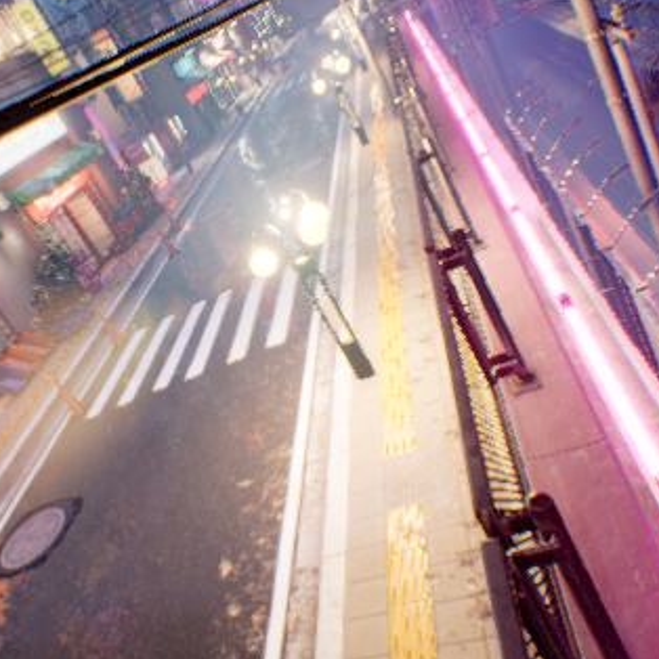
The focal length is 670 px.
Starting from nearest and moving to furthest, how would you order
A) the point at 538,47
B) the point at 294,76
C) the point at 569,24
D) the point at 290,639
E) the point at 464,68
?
the point at 290,639 → the point at 464,68 → the point at 294,76 → the point at 569,24 → the point at 538,47

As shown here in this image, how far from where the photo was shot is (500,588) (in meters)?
2.39

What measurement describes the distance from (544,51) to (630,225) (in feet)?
88.8

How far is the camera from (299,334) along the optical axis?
10533mm

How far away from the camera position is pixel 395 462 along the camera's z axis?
6777mm

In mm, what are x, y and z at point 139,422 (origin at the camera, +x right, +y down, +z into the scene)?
(-3076, 1495, 10475)

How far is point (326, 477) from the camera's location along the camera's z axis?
7349mm

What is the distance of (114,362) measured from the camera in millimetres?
13355

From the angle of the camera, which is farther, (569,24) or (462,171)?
(569,24)

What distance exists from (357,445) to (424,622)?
228 centimetres

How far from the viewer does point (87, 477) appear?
31.9 ft

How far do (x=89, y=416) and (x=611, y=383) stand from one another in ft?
29.6

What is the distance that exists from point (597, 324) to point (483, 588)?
2.84 meters

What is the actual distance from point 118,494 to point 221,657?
3631mm

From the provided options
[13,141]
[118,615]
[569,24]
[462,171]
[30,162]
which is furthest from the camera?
[569,24]

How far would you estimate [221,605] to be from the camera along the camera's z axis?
645cm

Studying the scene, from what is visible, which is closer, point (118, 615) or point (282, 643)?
point (282, 643)

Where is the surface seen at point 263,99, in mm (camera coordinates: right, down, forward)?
(-3918, -13174, 37780)

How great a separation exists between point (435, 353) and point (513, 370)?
2908 mm

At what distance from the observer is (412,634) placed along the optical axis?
514 centimetres

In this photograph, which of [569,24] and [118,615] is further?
[569,24]

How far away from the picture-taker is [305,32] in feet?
219

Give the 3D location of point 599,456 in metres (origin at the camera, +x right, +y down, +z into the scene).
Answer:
(1.55, 0.74, 4.43)
